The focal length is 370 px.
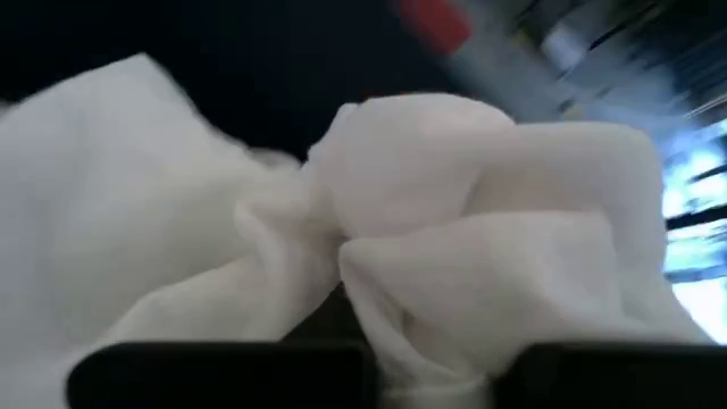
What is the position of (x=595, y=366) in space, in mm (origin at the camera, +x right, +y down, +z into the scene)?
(21, 15, 33)

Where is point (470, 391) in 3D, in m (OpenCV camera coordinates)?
(0.016, 0.027, 0.054)

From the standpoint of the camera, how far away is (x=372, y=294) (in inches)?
2.83

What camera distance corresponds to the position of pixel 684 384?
0.034 meters

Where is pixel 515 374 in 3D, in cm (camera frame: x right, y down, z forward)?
(1.7, 1.9, 4.1)

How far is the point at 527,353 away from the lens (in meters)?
0.039

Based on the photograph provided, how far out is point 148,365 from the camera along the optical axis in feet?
0.109

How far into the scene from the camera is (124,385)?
0.111 ft

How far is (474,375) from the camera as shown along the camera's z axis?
5.2 cm

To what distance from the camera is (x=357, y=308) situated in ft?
0.220

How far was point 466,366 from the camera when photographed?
0.056m

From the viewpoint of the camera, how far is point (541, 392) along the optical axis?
0.119ft
